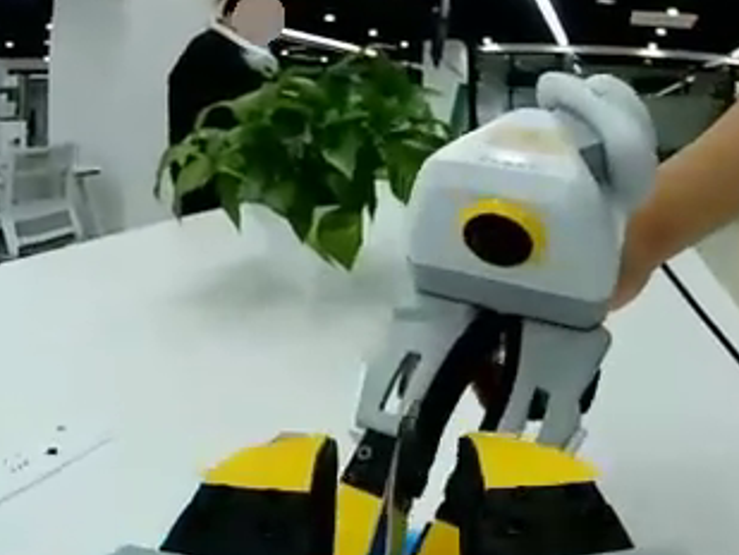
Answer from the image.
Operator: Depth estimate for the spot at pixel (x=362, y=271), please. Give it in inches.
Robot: About 32.0in from the camera.
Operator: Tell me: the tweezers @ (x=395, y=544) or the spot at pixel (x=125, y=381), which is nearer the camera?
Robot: The tweezers @ (x=395, y=544) sits closer.
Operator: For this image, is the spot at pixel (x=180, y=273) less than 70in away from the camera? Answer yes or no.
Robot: Yes.
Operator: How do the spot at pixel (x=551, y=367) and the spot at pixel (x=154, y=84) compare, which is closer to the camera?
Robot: Should be the spot at pixel (x=551, y=367).
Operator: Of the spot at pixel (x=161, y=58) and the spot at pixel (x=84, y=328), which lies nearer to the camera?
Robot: The spot at pixel (x=84, y=328) is closest.
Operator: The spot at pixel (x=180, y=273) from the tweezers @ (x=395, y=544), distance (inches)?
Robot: I get 28.0in.
